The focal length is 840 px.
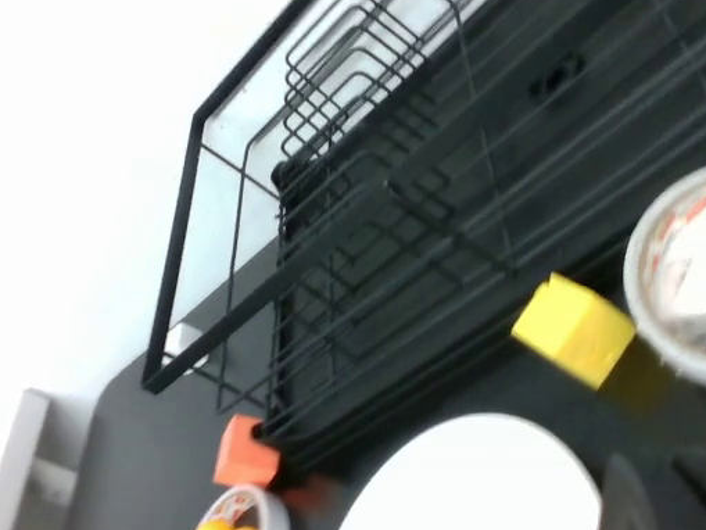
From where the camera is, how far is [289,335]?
655mm

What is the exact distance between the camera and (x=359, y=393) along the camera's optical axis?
0.538 metres

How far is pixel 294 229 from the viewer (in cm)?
70.9

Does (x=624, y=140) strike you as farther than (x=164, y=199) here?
No

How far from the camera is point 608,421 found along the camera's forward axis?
39.6 cm

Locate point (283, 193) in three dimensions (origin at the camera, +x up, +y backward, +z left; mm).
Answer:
(63, -742, 61)

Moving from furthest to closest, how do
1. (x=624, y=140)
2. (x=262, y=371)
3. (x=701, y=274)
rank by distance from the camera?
(x=262, y=371) → (x=624, y=140) → (x=701, y=274)

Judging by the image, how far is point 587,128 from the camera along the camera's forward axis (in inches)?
19.77

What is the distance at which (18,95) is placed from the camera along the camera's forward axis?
735mm

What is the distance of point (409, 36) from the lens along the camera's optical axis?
690 millimetres

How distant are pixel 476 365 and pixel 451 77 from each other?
0.258 m

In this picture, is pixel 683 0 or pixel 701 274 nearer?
pixel 701 274

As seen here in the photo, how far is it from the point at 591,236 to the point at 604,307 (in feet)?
0.210

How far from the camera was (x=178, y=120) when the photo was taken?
765mm

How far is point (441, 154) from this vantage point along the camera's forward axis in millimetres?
388

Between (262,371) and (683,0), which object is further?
(262,371)

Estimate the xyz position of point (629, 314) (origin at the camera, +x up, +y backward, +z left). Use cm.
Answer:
(-2.4, -41.8, -13.5)

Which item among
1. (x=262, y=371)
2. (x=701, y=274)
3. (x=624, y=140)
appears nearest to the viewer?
(x=701, y=274)

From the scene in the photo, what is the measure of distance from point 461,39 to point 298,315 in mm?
238

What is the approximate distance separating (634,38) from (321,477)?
333 mm

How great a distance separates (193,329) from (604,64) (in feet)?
1.527

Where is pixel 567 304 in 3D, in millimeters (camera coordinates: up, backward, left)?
(-19, -409, -104)

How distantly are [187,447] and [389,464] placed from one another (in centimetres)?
29.6
